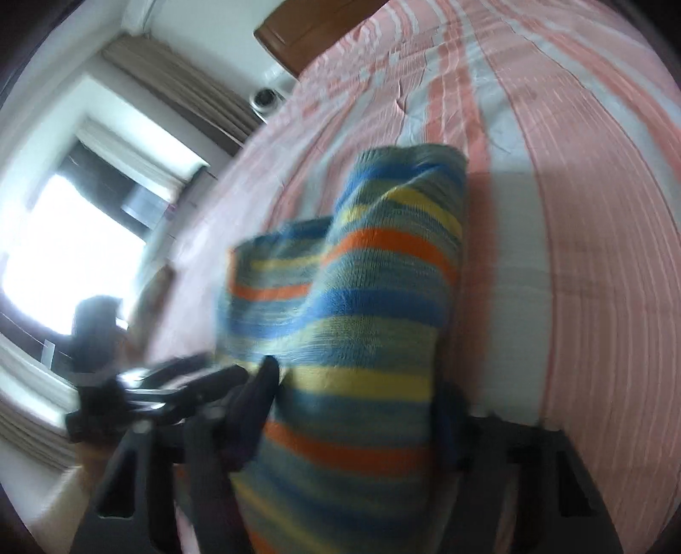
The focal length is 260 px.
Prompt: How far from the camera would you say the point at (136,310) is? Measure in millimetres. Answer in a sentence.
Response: It's about 472 mm away.

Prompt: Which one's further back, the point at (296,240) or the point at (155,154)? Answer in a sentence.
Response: That would be the point at (155,154).

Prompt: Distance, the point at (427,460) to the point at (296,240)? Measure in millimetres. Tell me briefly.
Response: 154 mm or so.

